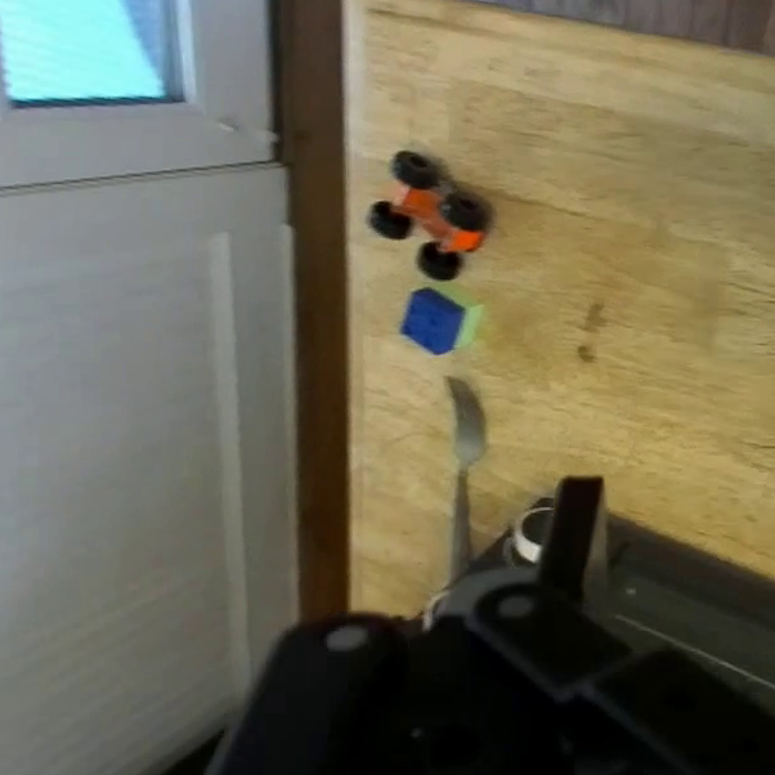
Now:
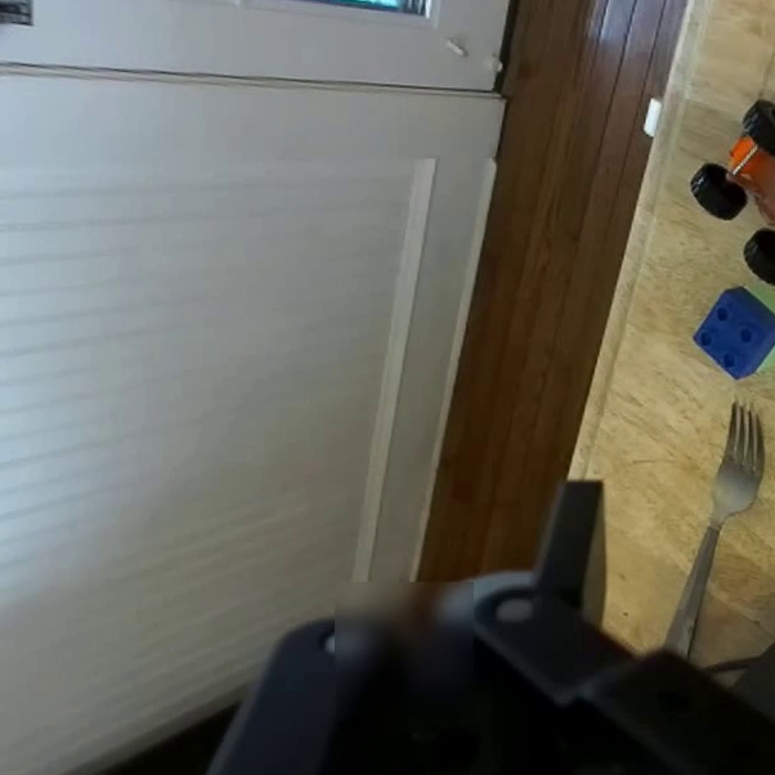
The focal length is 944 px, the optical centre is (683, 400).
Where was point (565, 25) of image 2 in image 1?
[329, 88]
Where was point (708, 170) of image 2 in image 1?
[379, 206]
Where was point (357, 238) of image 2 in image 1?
[166, 319]
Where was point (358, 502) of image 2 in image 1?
[222, 572]
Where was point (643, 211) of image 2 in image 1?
[352, 244]
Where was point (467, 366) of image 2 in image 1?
[305, 420]
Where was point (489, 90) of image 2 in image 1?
[269, 160]
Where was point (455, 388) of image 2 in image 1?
[297, 444]
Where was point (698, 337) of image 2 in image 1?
[404, 330]
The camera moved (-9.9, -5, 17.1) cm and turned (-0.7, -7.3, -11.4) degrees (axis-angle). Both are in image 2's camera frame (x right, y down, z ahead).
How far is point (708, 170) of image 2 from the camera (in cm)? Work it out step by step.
Match in image 1: (379, 206)
Lens distortion: small
Without the rotation = (379, 206) rotated by (0.7, 7.3, 11.4) degrees = (549, 157)
Shift in x = 549 - 708 = -159 px
Pixels from centre = 549 - 683 = -134 px
Depth = (focal length * move right - pixels from centre * move ahead) / shift = (944 * (-9.9) - (-134) * 17.1) / (-159) = (-9345.6 - (-2291.4)) / (-159) = -7054.2 / (-159) = 44.4 cm
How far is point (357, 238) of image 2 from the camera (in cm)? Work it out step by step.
Match in image 1: (166, 319)
Lens distortion: small
Without the rotation = (166, 319) rotated by (0.7, 7.3, 11.4) degrees = (337, 229)
Shift in x = 337 - 357 = -20 px
Pixels from centre = 337 - 683 = -346 px
Depth = (focal length * move right - pixels from centre * move ahead) / shift = (944 * (-9.9) - (-346) * 17.1) / (-20) = (-9345.6 - (-5916.6)) / (-20) = -3429 / (-20) = 171.4 cm
